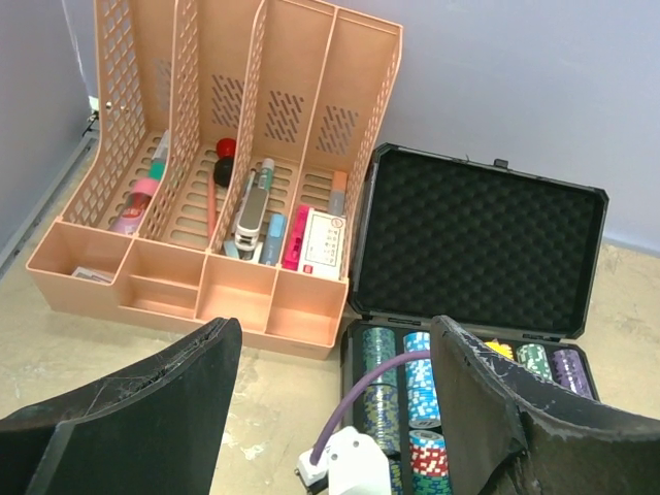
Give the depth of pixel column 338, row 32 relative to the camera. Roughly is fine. around 54 centimetres
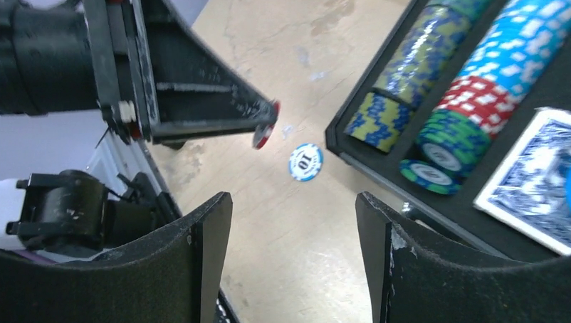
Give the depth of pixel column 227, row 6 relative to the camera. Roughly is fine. around 50 centimetres
